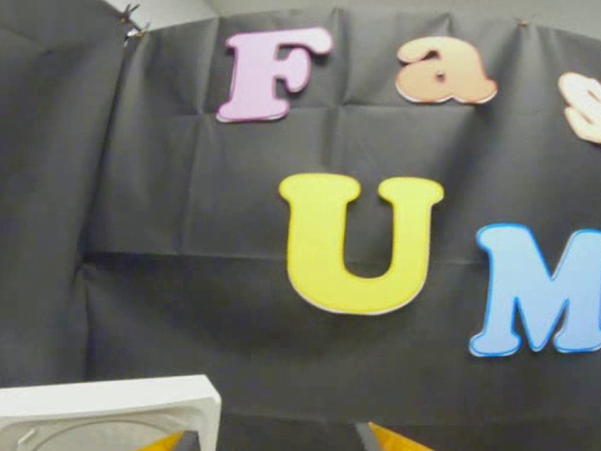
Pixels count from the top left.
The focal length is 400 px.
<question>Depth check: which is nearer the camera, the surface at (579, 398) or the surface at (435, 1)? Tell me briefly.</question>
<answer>The surface at (579, 398), it seems.</answer>
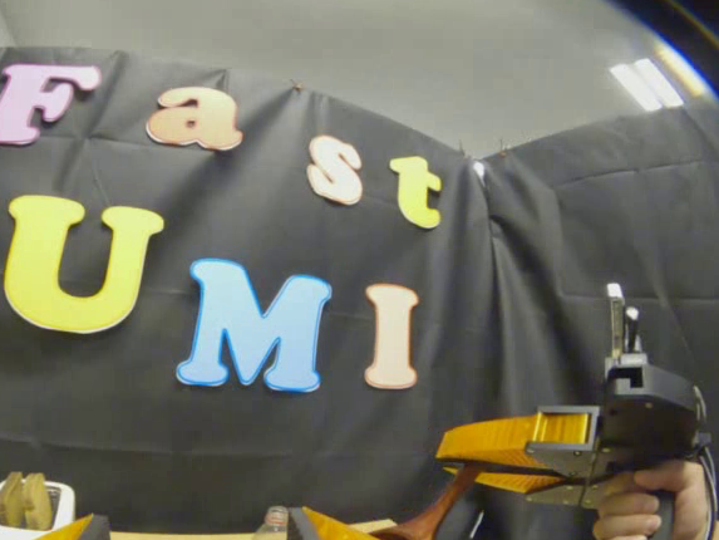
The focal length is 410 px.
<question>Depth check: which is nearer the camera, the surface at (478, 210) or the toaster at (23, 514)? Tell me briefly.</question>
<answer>The toaster at (23, 514), it seems.</answer>
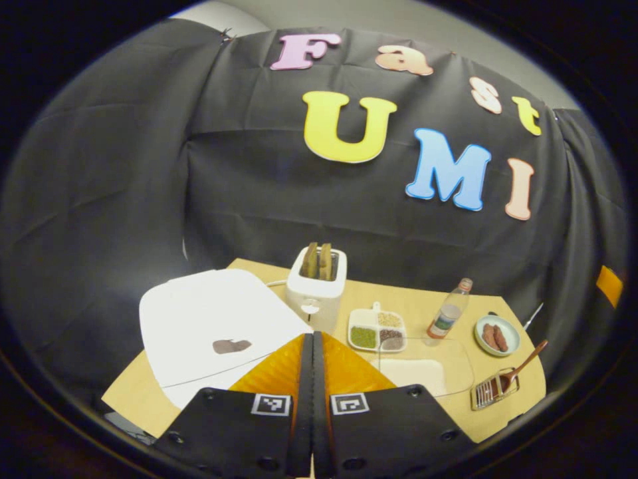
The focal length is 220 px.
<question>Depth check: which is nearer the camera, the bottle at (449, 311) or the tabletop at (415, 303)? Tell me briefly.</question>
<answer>The bottle, it seems.</answer>
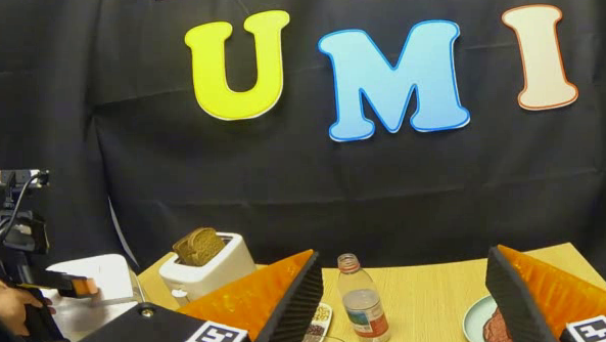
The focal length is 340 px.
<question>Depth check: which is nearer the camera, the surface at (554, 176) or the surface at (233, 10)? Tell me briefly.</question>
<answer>The surface at (554, 176), it seems.</answer>
